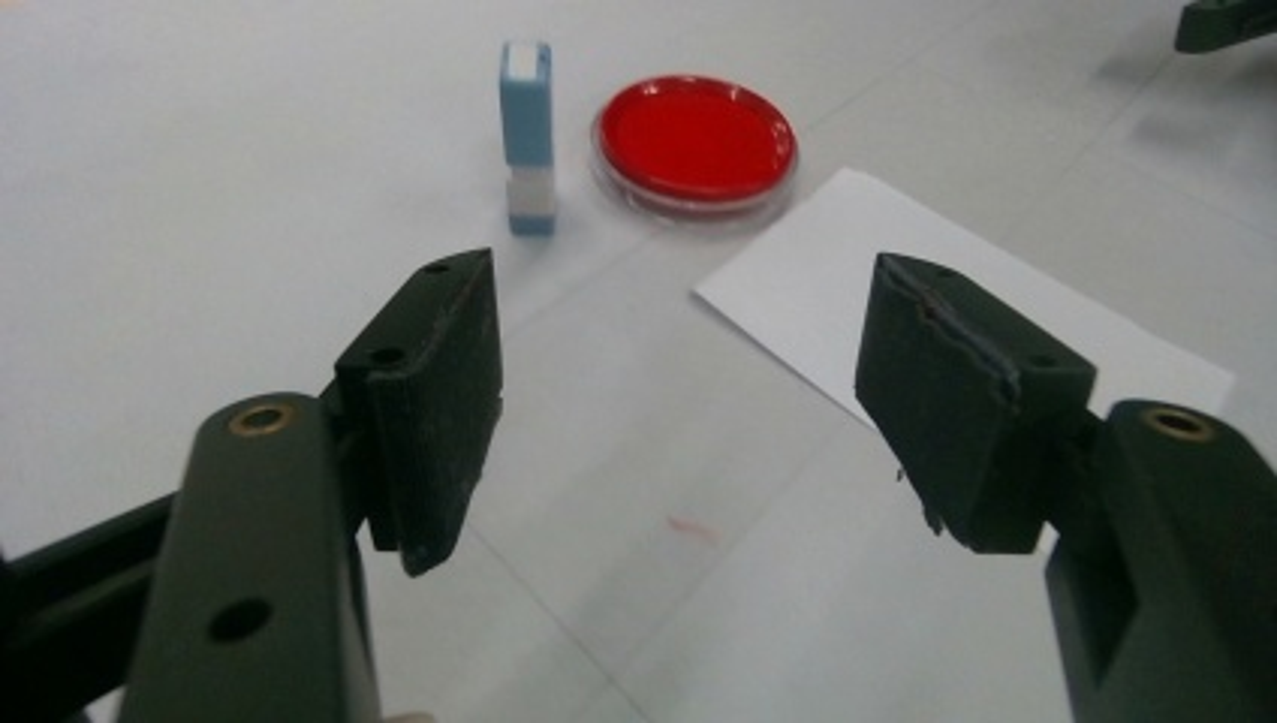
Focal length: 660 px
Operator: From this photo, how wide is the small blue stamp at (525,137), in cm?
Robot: 1.4 cm
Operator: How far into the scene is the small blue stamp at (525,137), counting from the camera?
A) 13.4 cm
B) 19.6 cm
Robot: B) 19.6 cm
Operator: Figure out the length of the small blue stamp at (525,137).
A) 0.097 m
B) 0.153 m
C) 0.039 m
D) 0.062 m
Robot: D) 0.062 m
